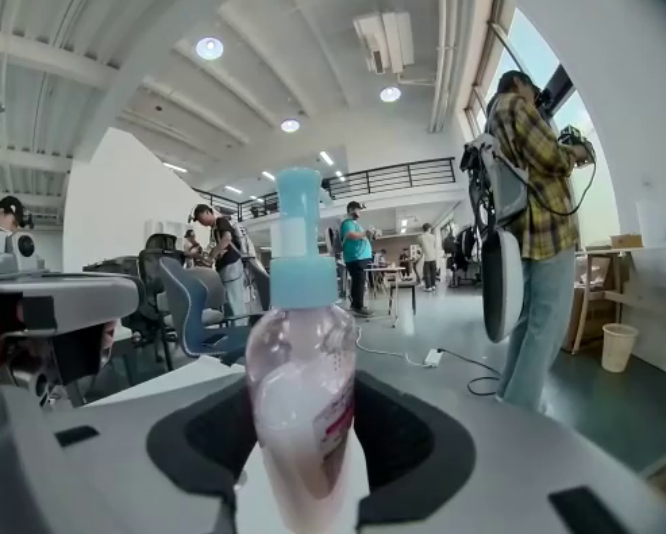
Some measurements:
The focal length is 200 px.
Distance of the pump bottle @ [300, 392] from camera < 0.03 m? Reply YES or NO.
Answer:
NO
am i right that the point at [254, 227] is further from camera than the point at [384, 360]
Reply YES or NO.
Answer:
YES
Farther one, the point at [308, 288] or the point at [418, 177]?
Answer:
point at [418, 177]
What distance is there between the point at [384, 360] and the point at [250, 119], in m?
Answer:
7.73
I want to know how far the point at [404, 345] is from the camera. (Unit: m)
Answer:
1.68
